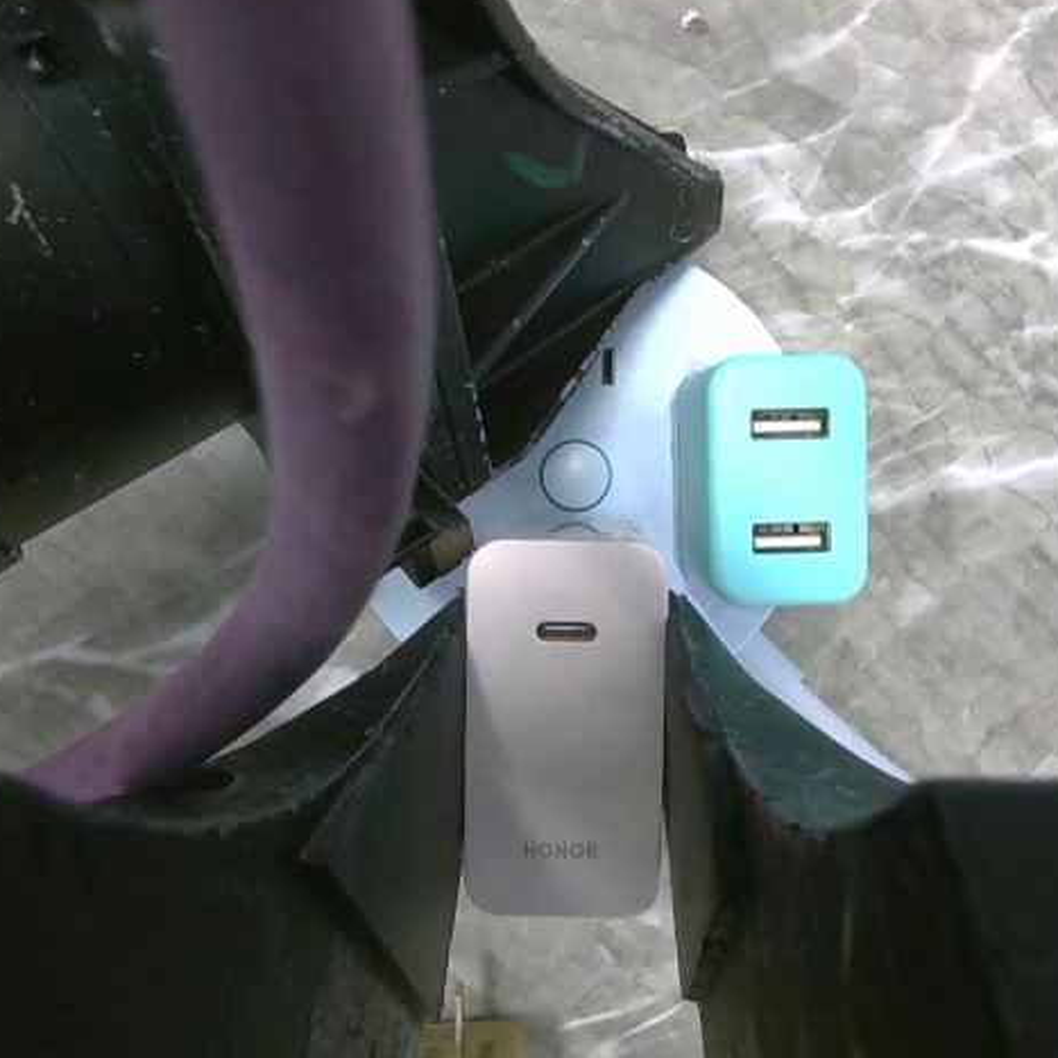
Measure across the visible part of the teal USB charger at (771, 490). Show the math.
Real span ≈ 3.9 cm
Edge pixels: (771, 356), (771, 606)
Span in the image = 606 − 356 = 250 px
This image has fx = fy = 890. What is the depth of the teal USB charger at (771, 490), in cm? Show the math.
Depth = focal length × real span ÷ span in the image = 890 × 3.9 ÷ 250 = 13.9 cm
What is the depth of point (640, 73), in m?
0.211
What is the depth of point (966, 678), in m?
0.219
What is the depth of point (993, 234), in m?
0.215
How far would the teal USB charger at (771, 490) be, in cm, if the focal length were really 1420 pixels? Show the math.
Depth = focal length × real span ÷ span in the image = 1420 × 3.9 ÷ 250 = 22.2 cm
